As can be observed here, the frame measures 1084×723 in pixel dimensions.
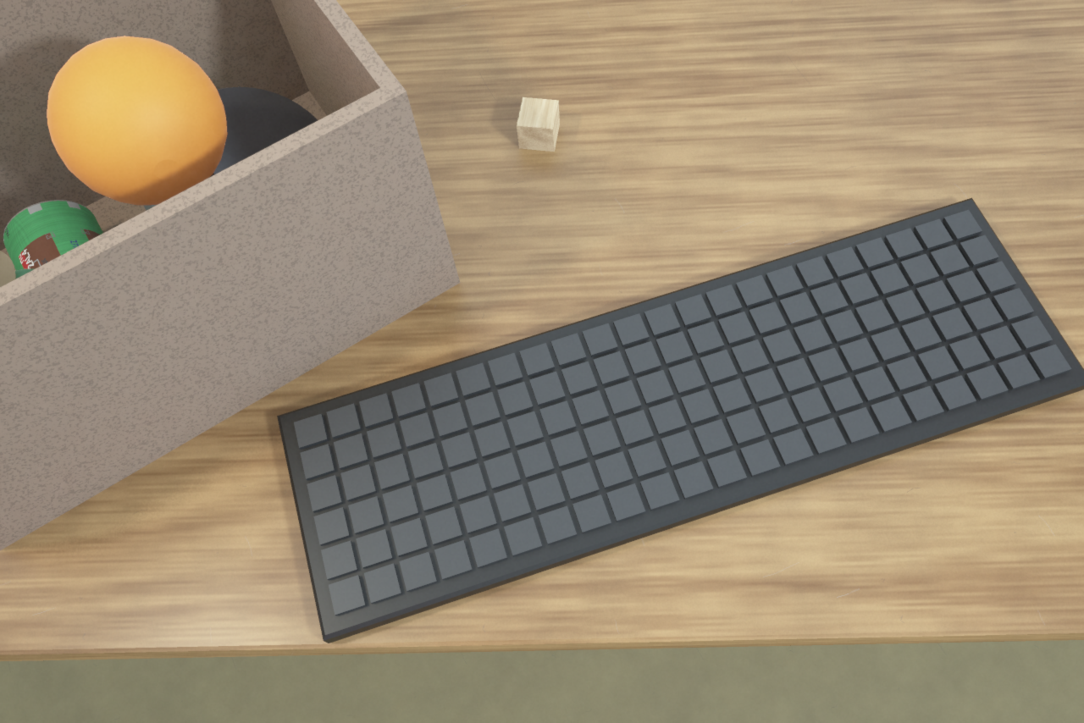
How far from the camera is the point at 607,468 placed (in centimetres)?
47.8

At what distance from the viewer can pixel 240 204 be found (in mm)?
394

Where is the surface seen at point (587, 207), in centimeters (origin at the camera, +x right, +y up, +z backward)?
(2.9, 9.8, -57.0)

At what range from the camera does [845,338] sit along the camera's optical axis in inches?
19.75

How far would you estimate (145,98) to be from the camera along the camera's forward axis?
0.393 meters

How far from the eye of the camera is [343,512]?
0.476 metres

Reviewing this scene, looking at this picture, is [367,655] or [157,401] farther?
[367,655]

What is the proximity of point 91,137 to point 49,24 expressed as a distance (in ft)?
0.464

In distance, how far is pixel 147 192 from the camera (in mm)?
417

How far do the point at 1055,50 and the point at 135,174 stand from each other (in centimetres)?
58.0

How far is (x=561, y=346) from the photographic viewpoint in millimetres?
510

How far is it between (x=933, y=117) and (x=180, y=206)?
46.8cm

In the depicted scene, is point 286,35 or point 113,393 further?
point 286,35

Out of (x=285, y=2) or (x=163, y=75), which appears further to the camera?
(x=285, y=2)

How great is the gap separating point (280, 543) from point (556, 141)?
30.8 centimetres

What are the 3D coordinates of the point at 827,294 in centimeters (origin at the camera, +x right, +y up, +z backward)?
(16.5, 3.9, -51.4)

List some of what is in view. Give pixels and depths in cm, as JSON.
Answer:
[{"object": "block", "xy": [538, 124], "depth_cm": 57.1}]

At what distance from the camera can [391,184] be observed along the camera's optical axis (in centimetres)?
44.2
